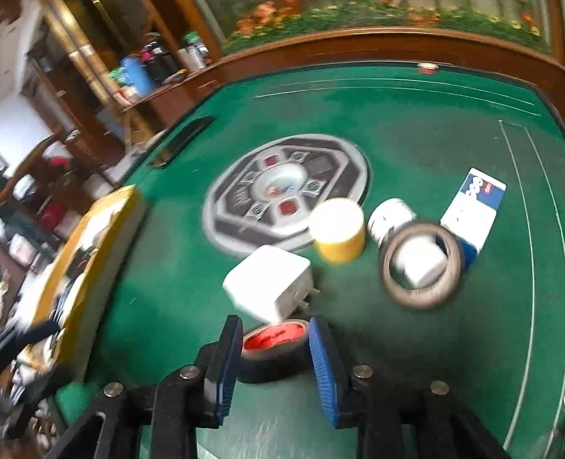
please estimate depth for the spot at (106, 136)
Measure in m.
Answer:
2.860 m
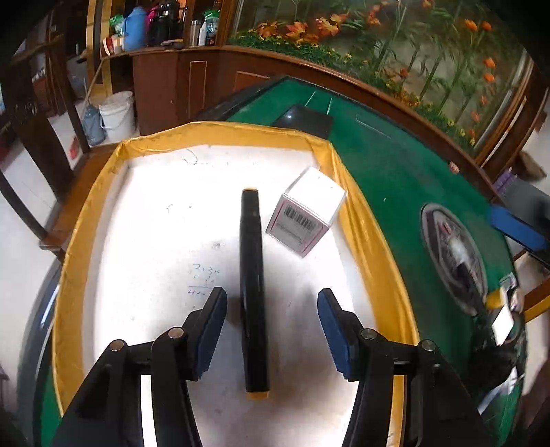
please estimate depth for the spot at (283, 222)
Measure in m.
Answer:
0.128 m
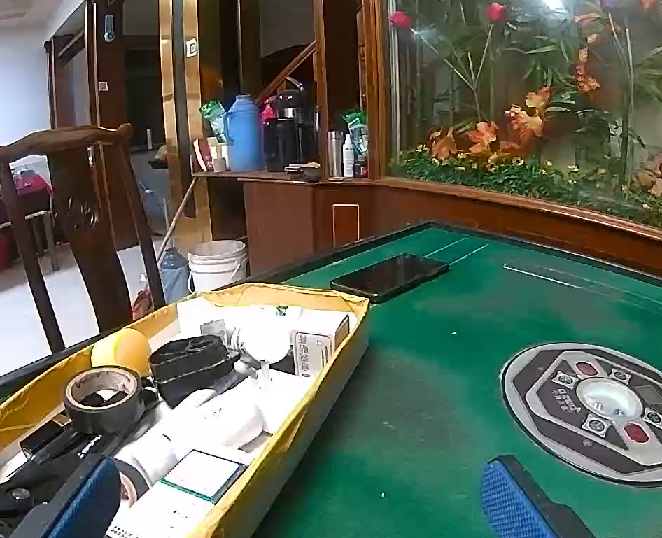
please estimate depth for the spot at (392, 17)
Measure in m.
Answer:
1.436 m
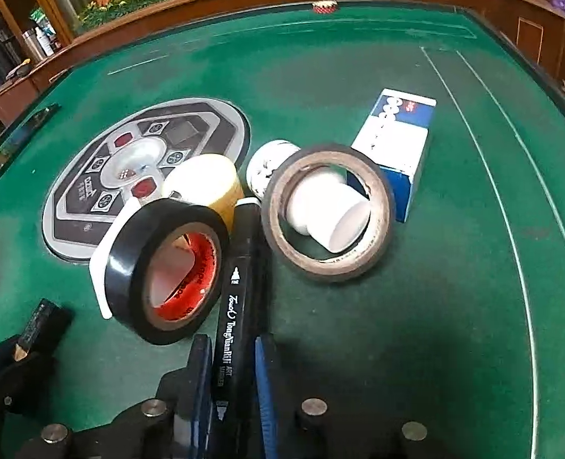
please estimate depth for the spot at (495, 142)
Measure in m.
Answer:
0.198 m
